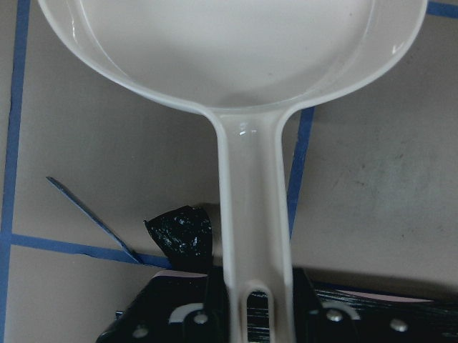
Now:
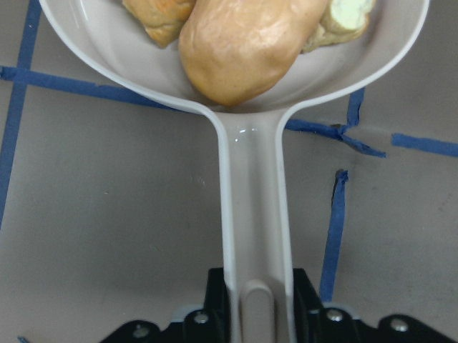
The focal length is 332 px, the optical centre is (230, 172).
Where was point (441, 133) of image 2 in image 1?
out of view
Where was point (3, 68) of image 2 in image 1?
out of view
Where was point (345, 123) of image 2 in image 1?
out of view
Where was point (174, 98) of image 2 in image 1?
moved
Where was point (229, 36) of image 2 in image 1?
out of view
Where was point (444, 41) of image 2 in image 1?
out of view
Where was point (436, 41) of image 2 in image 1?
out of view
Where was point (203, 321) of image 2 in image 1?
on the gripper
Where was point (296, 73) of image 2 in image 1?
out of view
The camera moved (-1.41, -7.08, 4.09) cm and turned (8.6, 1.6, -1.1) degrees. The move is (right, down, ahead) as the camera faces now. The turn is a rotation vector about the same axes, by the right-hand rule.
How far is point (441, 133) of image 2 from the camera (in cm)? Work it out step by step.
Same point in image 1: out of view, so can't triangulate
Depth by eye ≈ 23.8 cm
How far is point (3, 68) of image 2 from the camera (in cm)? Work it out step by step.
Same point in image 1: out of view, so can't triangulate
Depth by eye ≈ 23.2 cm
